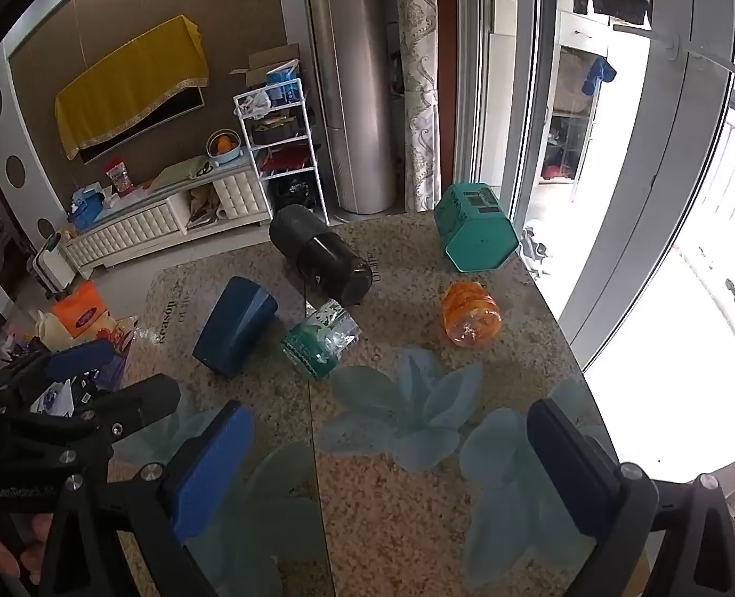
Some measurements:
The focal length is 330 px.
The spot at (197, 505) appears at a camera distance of 6.7 centimetres.
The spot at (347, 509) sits 27.6 centimetres from the camera.
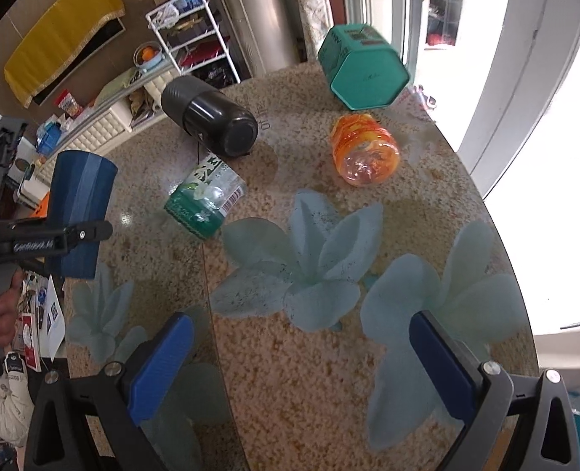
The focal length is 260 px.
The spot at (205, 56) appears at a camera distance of 123.0 centimetres.
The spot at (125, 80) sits 128.0 centimetres from the camera.
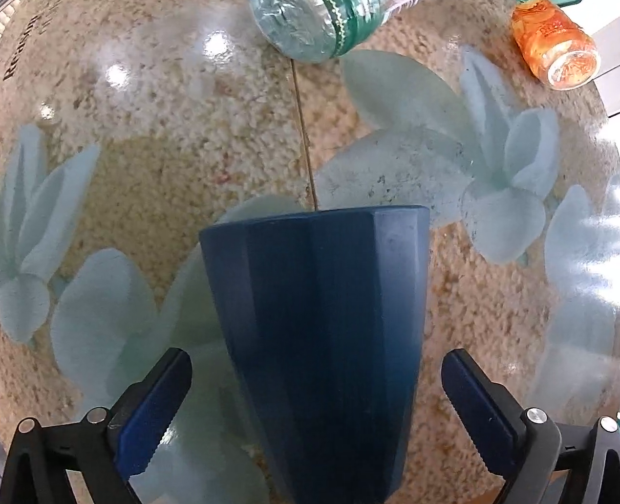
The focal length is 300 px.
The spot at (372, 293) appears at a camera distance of 7.2 centimetres.
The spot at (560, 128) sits 16.0 centimetres from the camera.
